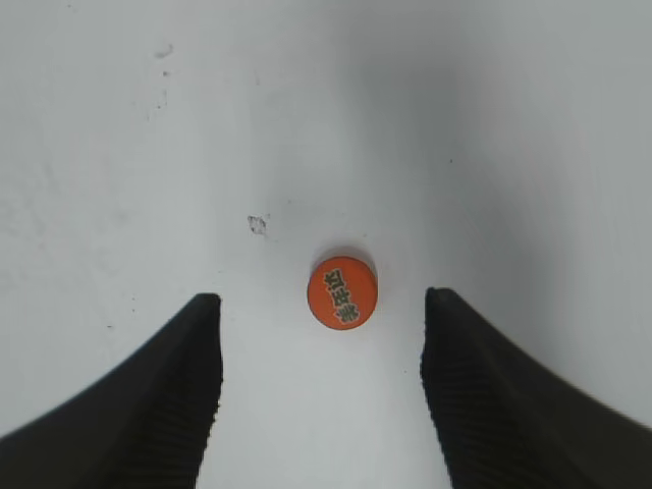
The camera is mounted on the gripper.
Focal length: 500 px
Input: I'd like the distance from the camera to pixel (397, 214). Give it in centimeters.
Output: approximately 20cm
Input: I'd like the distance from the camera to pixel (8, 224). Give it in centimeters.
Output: approximately 22cm
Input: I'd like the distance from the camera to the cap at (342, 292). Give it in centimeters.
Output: approximately 19cm
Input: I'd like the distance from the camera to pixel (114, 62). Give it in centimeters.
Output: approximately 21cm
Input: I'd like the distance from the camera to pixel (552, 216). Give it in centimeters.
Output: approximately 20cm
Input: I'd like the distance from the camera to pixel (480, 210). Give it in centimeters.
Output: approximately 20cm
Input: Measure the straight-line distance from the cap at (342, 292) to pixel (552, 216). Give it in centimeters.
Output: approximately 9cm
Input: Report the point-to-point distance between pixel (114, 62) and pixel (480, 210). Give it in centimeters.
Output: approximately 16cm
